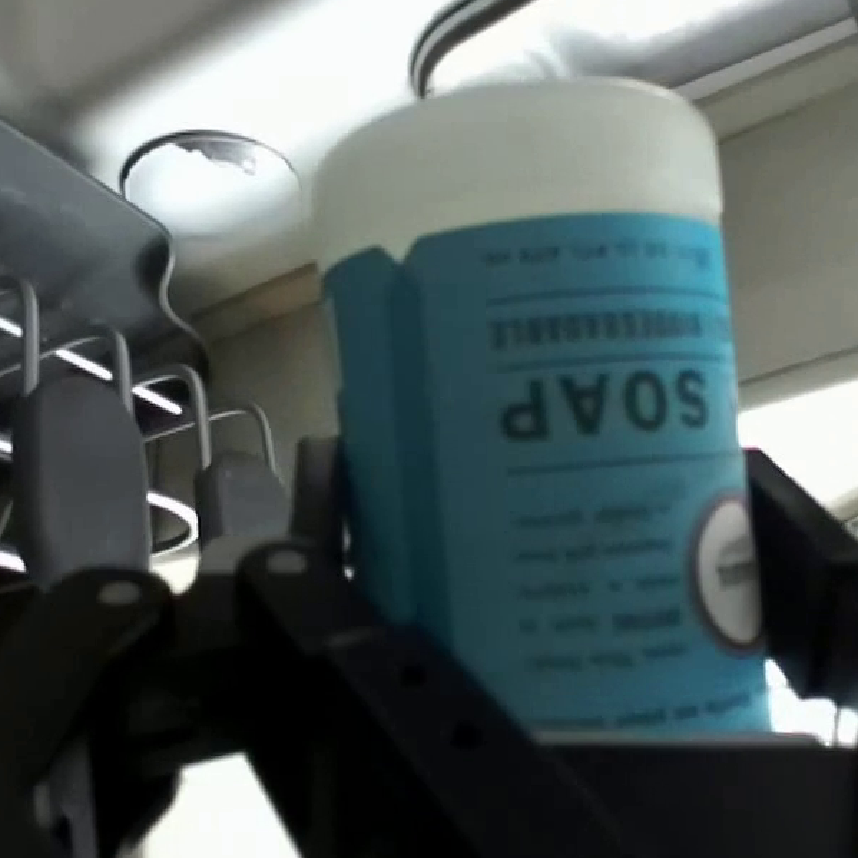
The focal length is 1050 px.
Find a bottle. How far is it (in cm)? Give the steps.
Pixel: (553, 355)
Endpoints: (343, 436), (736, 400)
Apparent size = √((736 − 343)² + (436 − 400)²) = 395 px
Physical size ≈ 5.4 cm
Distance from the camera = focal length × physical size / apparent size = 1050 × 5.4 / 395 = 14.4 cm
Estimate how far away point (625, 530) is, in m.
0.130
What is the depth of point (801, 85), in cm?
28.1
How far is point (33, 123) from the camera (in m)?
0.285
